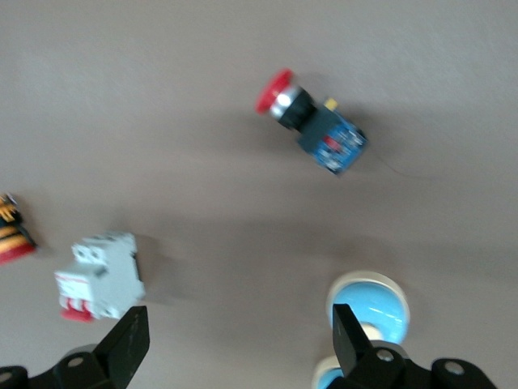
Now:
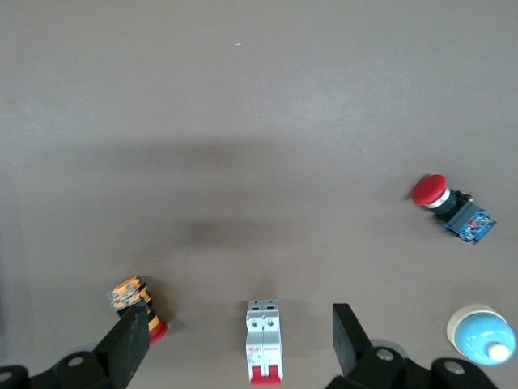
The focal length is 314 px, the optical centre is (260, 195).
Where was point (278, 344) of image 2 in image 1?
[86, 278]
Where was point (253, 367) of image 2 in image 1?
[66, 298]
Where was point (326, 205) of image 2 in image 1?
[167, 119]
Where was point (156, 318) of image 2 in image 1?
[20, 238]
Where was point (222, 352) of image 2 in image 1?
hidden
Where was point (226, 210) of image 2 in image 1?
[69, 124]
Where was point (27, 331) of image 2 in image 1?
out of view
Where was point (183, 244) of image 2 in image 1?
[38, 162]
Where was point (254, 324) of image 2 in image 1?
[80, 253]
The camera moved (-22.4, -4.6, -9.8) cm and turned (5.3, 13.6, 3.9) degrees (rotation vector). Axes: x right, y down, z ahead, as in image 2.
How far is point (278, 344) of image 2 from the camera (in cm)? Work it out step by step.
Same point in image 1: (86, 278)
Lens distortion: small
With the camera's turn undone = (86, 278) rotated by (-5.3, -13.6, -3.9) degrees = (-29, 347)
Shift in x = -29 - 278 = -307 px
Pixels from centre = -29 - 260 = -289 px
Depth = (focal length * move right - pixels from centre * move ahead) / shift = (314 * (-22.4) - (-289) * (-9.8)) / (-307) = (-7033.6 - 2832.2) / (-307) = -9865.8 / (-307) = 32.1 cm
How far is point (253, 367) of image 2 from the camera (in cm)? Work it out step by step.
Same point in image 1: (66, 298)
Lens distortion: small
With the camera's turn undone = (66, 298) rotated by (-5.3, -13.6, -3.9) degrees = (-59, 377)
Shift in x = -59 - 253 = -312 px
Pixels from centre = -59 - 260 = -319 px
Depth = (focal length * move right - pixels from centre * move ahead) / shift = (314 * (-22.4) - (-319) * (-9.8)) / (-312) = (-7033.6 - 3126.2) / (-312) = -10159.8 / (-312) = 32.6 cm
